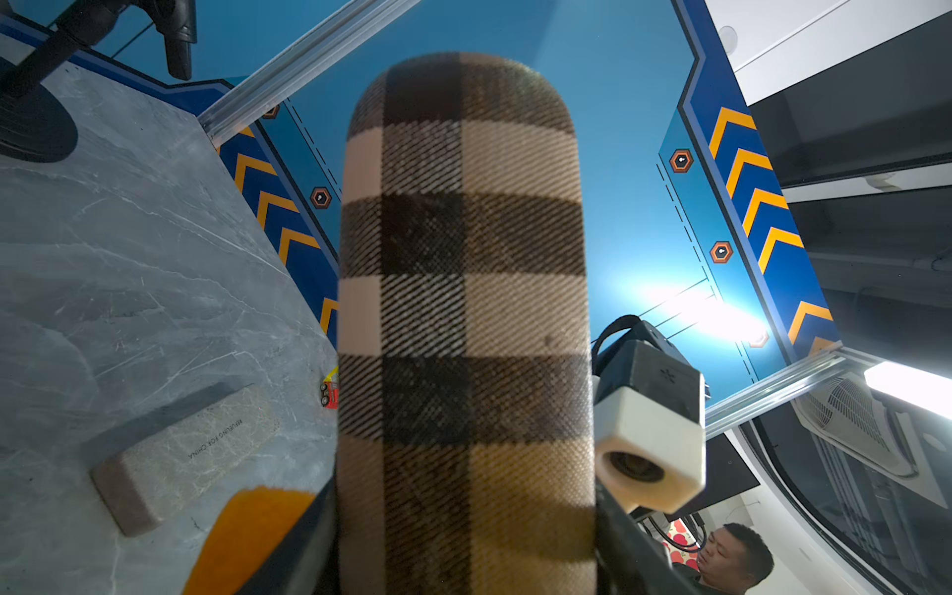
Prompt: If a hand at the photo's centre reaches for the grey block at (186, 453), does it go left or right?
Response: left

Prompt: Which side should I shove the grey block at (186, 453) from, right or left, so it slides out of the frame across the more distant side edge?
Response: left

